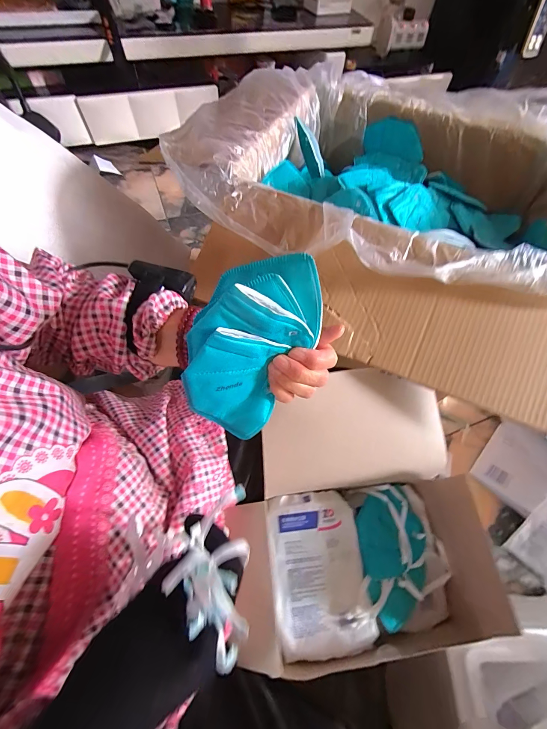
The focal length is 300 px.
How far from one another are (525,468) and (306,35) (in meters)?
1.813

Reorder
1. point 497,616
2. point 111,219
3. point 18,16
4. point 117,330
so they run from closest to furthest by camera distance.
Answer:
point 117,330 < point 497,616 < point 111,219 < point 18,16

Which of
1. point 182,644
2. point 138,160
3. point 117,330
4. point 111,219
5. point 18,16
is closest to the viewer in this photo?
point 182,644

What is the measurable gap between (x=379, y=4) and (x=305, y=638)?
273.0 centimetres

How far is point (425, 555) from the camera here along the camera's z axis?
455mm

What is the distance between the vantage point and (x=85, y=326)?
11.93 inches

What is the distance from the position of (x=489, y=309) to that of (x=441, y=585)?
0.400 metres

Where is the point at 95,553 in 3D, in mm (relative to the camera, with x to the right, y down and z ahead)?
(-155, 164, 257)

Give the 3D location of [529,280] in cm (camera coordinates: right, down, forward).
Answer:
(31.7, -10.4, 36.6)

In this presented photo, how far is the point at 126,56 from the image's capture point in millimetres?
1121

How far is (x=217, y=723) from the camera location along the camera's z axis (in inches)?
11.57

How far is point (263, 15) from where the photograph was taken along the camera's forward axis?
51.55 inches

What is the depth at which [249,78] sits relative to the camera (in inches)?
26.22

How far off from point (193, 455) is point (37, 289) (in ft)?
0.768

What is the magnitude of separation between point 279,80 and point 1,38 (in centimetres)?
115.2

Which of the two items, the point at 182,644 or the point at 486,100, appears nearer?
the point at 182,644

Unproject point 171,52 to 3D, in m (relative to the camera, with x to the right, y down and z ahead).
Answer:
(-0.403, -1.237, 1.172)

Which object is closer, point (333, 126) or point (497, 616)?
point (497, 616)

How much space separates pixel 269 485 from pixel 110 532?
19.5 centimetres

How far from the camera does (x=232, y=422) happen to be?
0.307 meters

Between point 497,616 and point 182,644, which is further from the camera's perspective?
point 497,616

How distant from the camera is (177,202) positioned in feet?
4.254

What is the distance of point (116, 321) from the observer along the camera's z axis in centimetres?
29.8
